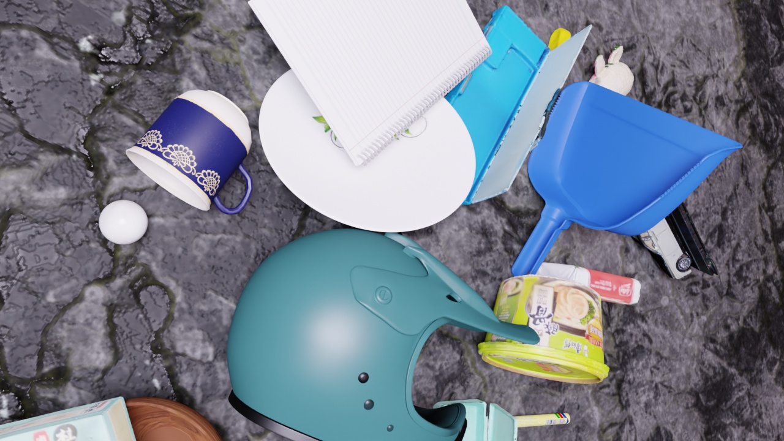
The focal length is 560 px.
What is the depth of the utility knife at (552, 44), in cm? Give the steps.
Opposite edges: (563, 28), (533, 146)
Real size across the view ≈ 16.1 cm
Size in the image = √((563 - 533)² + (146 - 28)²) = 122 px
Depth = focal length · real size / size in the image = 560 · 16.1 / 122 = 73.9 cm
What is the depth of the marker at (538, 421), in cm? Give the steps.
Opposite edges: (515, 421), (570, 418)
Real size across the view ≈ 7.0 cm
Size in the image = √((570 - 515)² + (421 - 418)²) = 55 px
Depth = focal length · real size / size in the image = 560 · 7.0 / 55 = 71.3 cm
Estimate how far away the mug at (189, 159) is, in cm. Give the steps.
Opposite edges: (157, 118), (247, 202)
Real size across the view ≈ 11.5 cm
Size in the image = √((247 - 157)² + (202 - 118)²) = 123 px
Depth = focal length · real size / size in the image = 560 · 11.5 / 123 = 52.4 cm
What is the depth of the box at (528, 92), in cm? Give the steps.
Opposite edges: (590, 25), (463, 204)
Real size across the view ≈ 25.5 cm
Size in the image = √((590 - 463)² + (204 - 25)²) = 219 px
Depth = focal length · real size / size in the image = 560 · 25.5 / 219 = 65.2 cm
